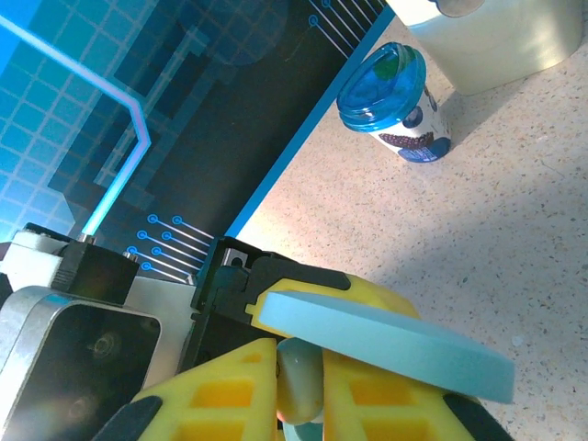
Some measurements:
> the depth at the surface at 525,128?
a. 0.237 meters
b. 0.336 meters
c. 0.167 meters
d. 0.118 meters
b. 0.336 meters
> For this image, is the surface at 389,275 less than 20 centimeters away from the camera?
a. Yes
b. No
b. No
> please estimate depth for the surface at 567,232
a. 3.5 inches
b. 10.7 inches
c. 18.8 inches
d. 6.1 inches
b. 10.7 inches
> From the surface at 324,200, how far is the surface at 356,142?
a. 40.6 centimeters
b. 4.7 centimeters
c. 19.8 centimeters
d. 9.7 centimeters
d. 9.7 centimeters
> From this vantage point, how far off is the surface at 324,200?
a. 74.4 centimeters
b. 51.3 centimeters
b. 51.3 centimeters
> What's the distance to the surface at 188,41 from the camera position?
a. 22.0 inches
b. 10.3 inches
a. 22.0 inches
